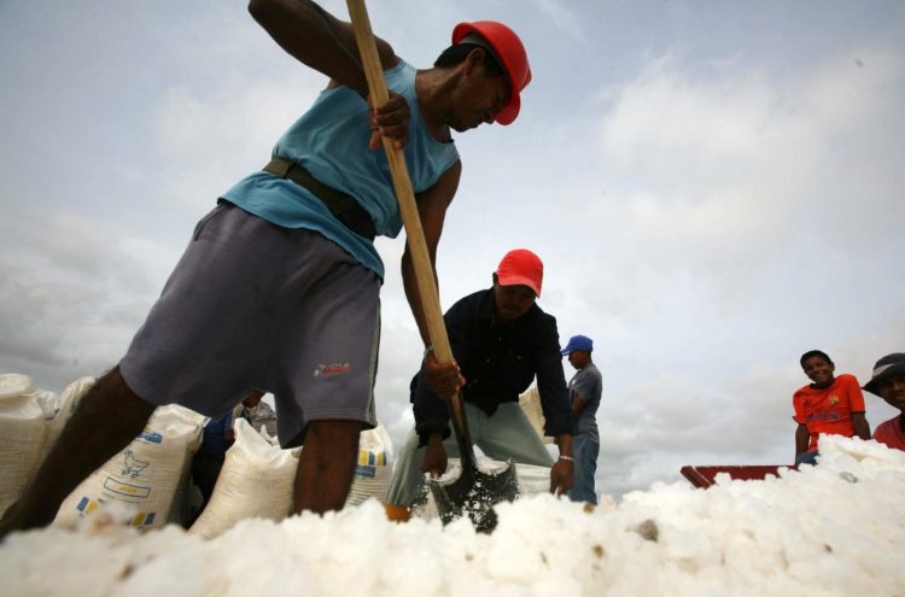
Q: distance from camera to the red cap with visor @ (504, 57)?
A: 1.56 metres
Q: Camera distance of the man wearing red cap @ (492, 384)?
A: 2.57 metres
Q: what depth is the gray shorts at
A: 1.30 metres
Q: Judge whether the white plastic sack @ (141, 472) lies more than 1 metre away from the camera.
A: yes
Q: Which one is farther, camera-wise: the spot at pixel (472, 352) or the spot at pixel (361, 220)?
A: the spot at pixel (472, 352)
Q: Camera distance of the blue tank top?
A: 1.42 metres
Q: Report the depth value at the spot at pixel (344, 99).
A: 1.47 metres
Q: I want to know how far the spot at pixel (272, 333) is from the camera.
A: 1.32 metres
